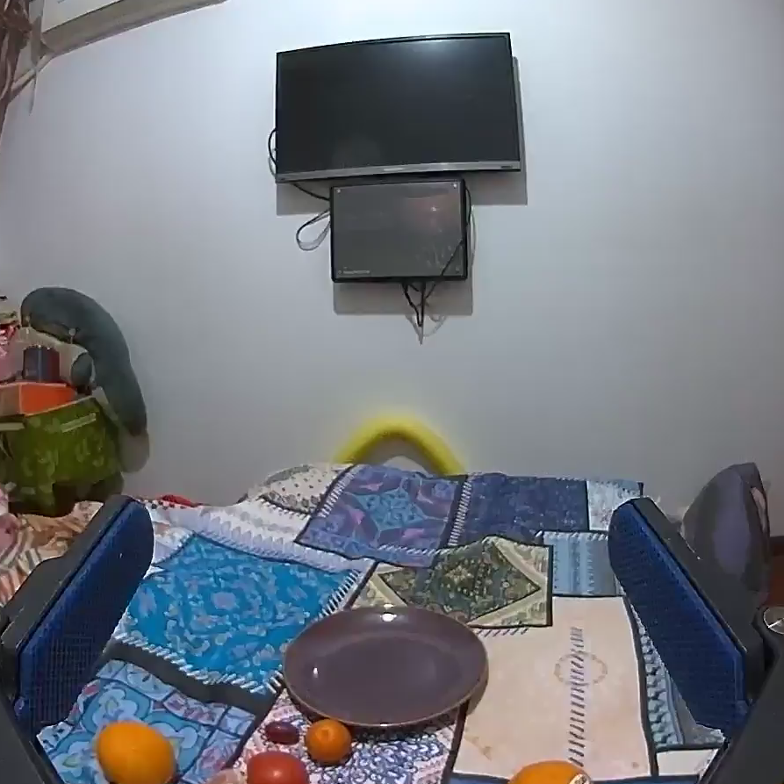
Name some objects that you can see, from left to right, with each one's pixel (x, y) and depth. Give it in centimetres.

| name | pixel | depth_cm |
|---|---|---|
| green plush toy | [67, 314] | 164.3 |
| dark red date | [281, 732] | 37.0 |
| orange fruit | [327, 741] | 35.1 |
| purple plate | [388, 667] | 47.2 |
| black flat-screen television | [406, 231] | 150.6 |
| black flat-screen television | [449, 103] | 144.5 |

